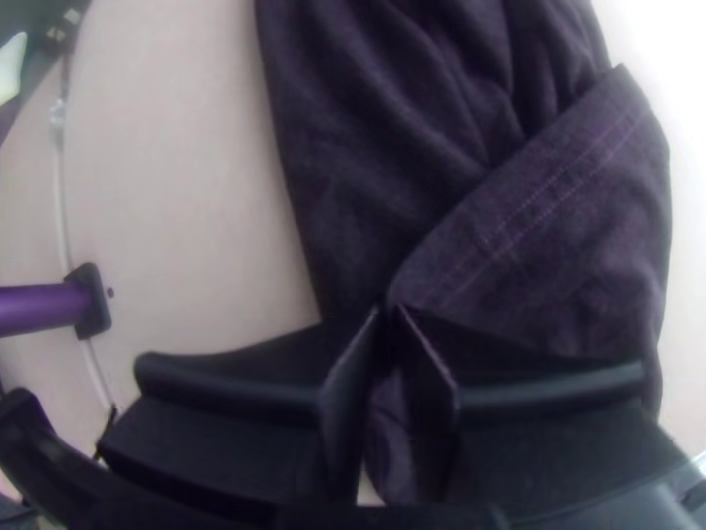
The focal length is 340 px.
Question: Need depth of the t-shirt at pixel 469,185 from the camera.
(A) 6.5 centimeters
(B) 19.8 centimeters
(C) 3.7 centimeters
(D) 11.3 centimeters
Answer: (D) 11.3 centimeters

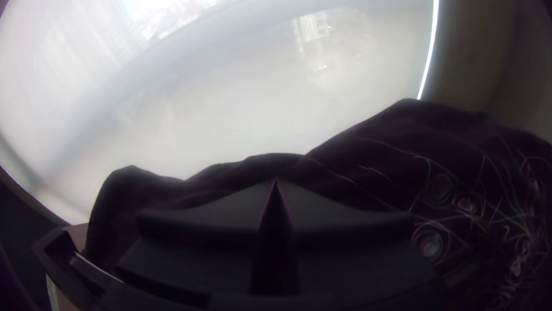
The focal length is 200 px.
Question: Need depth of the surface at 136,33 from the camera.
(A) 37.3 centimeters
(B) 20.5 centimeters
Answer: (B) 20.5 centimeters

